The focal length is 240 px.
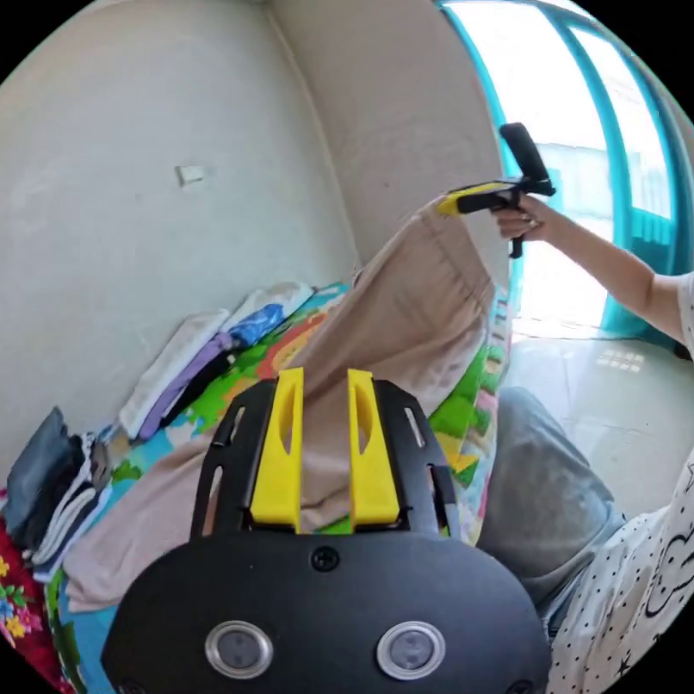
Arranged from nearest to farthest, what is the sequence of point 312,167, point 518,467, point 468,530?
1. point 468,530
2. point 518,467
3. point 312,167

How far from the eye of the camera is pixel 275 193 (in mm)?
1285

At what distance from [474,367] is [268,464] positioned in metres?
0.431

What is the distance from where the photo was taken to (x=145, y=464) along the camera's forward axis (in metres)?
0.473

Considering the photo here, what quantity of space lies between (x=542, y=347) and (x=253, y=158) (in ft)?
6.908

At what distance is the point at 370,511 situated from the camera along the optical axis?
0.058m

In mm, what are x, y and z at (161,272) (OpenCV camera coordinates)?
(-803, -346, 854)

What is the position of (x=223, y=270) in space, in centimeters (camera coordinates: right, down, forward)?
(-61.3, -39.4, 110.1)

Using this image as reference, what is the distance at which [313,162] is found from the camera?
1.492 m

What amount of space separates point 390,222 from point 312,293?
3.532 ft

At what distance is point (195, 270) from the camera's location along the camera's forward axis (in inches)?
38.71

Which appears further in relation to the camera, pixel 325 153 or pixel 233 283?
pixel 325 153

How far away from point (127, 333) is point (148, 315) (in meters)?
0.123

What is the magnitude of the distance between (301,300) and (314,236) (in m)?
0.807

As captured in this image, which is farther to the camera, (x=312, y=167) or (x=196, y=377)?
(x=312, y=167)

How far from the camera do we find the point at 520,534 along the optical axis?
11.05 inches

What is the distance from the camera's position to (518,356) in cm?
132.8

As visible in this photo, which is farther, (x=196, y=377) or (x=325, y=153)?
(x=325, y=153)

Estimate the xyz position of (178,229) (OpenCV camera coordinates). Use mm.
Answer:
(-754, -557, 882)

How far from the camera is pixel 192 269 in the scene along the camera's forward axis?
971mm

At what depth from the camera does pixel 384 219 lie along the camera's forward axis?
1740 mm

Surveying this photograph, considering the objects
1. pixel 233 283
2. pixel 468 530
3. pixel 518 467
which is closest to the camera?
pixel 468 530

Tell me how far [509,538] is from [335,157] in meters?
2.252
